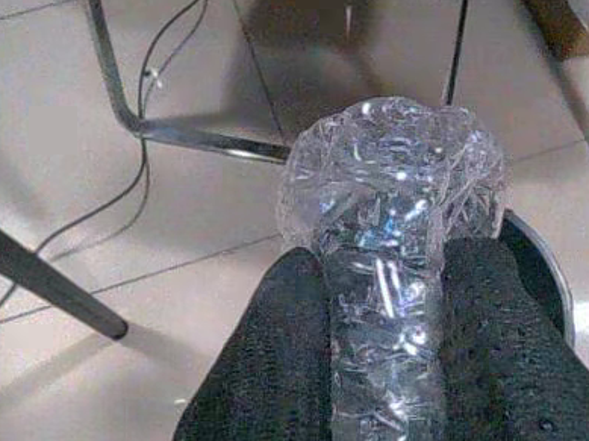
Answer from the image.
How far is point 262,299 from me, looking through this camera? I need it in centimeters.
8.7 centimeters, roughly.
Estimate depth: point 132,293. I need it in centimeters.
Maybe 81.0 centimeters.
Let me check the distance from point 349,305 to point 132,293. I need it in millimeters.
~749 millimeters
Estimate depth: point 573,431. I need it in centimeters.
About 5.8 centimeters from the camera.
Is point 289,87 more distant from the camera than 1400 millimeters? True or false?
false
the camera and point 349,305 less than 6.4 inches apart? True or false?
true
